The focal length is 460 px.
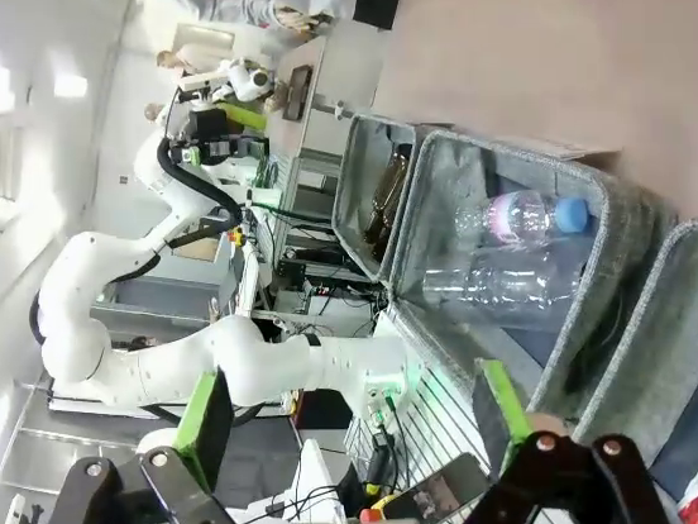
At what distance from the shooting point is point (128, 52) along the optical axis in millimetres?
4278

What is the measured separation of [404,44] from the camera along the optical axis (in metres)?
0.829

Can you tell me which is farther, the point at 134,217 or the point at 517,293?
the point at 134,217

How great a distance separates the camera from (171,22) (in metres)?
4.347

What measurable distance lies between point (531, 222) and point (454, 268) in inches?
5.41

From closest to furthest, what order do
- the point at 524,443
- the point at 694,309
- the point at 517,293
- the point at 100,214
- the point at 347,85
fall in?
1. the point at 524,443
2. the point at 694,309
3. the point at 517,293
4. the point at 347,85
5. the point at 100,214

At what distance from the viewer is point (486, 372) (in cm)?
12.7

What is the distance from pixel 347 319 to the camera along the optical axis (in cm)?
263.3

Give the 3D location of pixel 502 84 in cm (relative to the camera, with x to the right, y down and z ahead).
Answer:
(19.9, -22.9, 54.1)

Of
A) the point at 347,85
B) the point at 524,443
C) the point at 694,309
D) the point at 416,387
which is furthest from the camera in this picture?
the point at 347,85

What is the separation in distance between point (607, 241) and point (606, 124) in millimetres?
177

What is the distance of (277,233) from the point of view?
2.267 metres

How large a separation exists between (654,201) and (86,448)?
3824 mm

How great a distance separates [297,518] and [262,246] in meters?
1.645

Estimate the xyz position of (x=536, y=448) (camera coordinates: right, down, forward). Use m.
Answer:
(0.043, 0.043, 0.094)

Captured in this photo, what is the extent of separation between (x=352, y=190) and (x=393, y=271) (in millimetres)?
318

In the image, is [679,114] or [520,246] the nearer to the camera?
[679,114]

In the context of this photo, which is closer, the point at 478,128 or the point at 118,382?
the point at 478,128

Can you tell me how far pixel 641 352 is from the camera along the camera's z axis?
0.898 ft

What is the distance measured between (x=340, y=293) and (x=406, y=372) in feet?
5.255

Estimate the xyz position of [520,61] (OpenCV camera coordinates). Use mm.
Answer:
(214, -248, 507)

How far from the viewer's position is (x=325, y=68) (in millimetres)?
2106

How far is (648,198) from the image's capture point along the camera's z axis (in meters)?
0.315
